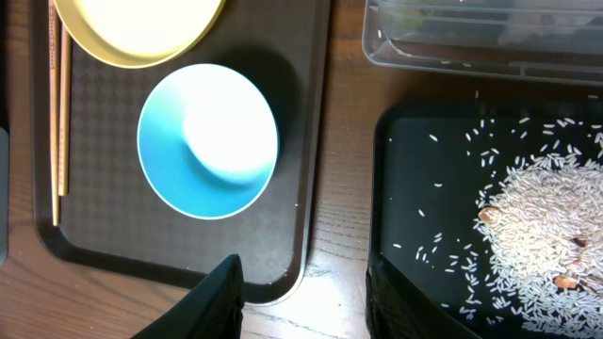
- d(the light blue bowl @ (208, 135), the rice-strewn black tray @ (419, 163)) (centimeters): 18.6
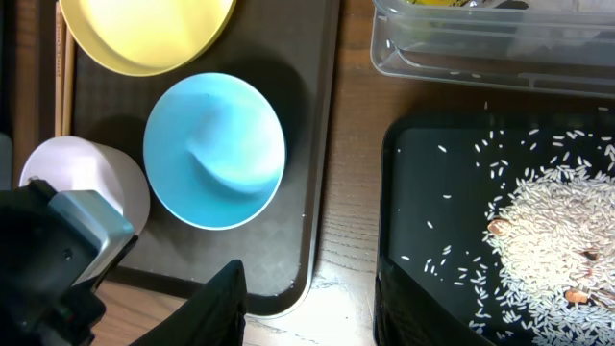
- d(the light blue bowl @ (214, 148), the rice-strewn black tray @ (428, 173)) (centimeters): 18.6
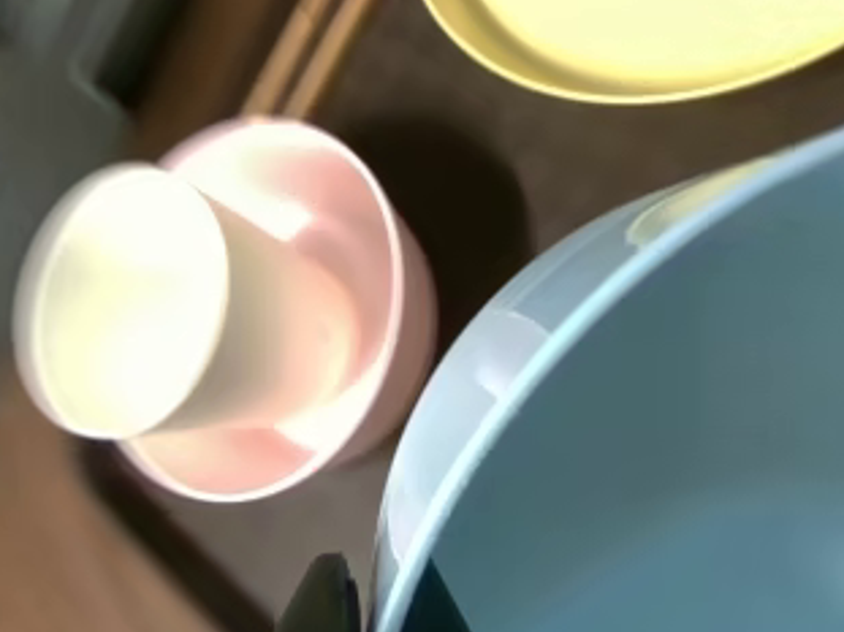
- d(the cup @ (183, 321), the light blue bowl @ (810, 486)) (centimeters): 15.0
